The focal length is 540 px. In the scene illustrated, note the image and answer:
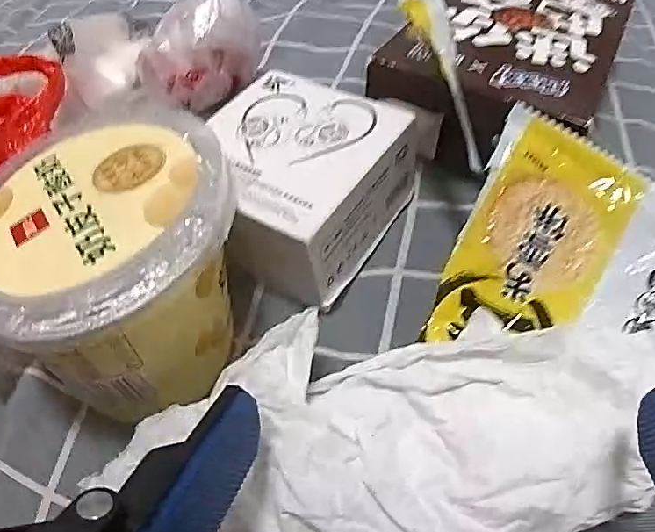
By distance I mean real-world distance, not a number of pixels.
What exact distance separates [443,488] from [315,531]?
0.112ft

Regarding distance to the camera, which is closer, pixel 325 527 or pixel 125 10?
pixel 325 527

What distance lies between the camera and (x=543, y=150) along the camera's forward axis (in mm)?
168

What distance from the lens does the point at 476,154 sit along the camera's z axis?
20.1 centimetres

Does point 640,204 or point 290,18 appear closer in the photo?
point 640,204

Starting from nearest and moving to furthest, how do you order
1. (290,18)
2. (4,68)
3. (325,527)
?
(325,527)
(4,68)
(290,18)

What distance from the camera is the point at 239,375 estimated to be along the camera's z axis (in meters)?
0.144

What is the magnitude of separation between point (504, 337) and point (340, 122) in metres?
0.098

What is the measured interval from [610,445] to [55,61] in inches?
11.62

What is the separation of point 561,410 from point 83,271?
124mm

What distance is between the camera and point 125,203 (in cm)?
13.5

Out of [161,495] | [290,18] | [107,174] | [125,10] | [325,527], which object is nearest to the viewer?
[161,495]

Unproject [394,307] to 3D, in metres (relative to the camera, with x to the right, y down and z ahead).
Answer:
(0.023, 0.014, 0.184)

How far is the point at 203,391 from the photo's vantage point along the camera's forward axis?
16.5cm

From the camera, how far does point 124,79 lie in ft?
0.856

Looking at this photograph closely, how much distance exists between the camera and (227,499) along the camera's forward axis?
0.332 ft

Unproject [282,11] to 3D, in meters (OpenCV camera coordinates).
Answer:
(-0.037, -0.168, 0.335)

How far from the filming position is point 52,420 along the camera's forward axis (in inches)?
6.47

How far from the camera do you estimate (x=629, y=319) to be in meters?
0.150

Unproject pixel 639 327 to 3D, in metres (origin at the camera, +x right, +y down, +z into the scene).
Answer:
(0.097, 0.020, 0.148)

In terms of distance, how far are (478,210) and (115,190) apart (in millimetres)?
112

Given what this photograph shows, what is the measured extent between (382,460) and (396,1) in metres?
0.315
